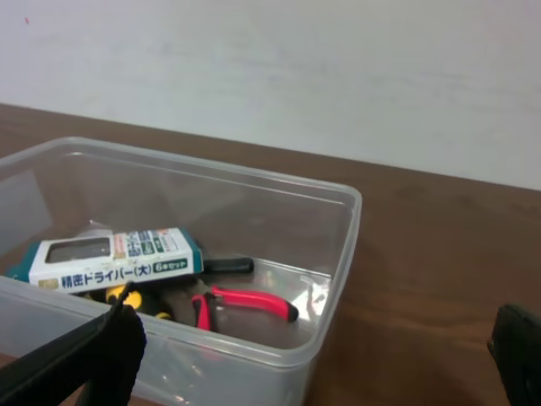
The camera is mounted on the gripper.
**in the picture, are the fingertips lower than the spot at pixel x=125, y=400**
No

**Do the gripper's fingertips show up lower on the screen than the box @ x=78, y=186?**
Yes

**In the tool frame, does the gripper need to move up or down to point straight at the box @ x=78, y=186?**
Down

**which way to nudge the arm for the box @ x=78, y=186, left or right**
Left

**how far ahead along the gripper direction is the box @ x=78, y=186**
28.4 cm

